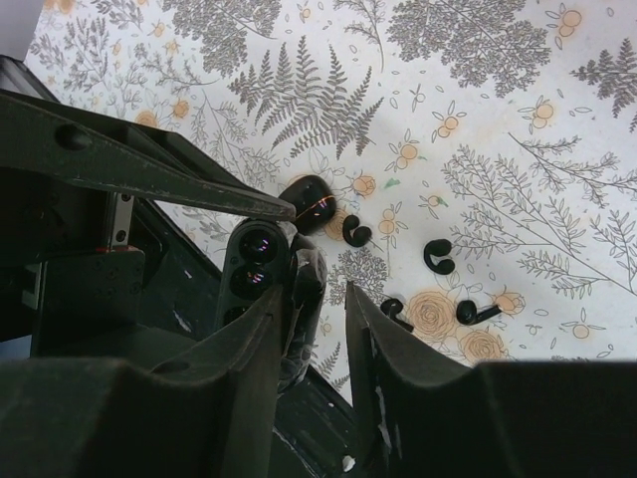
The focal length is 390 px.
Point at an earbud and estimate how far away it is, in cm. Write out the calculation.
Location: (439, 248)
Edges: (436, 240), (441, 274)
Apparent size = √((441 − 436)² + (274 − 240)²) = 34 px
Actual size ≈ 2.6 cm
Distance = focal length × actual size / apparent size = 390 × 2.6 / 34 = 29.8 cm
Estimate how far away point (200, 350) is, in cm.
8.5
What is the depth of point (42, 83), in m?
0.522
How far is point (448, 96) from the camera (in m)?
0.290
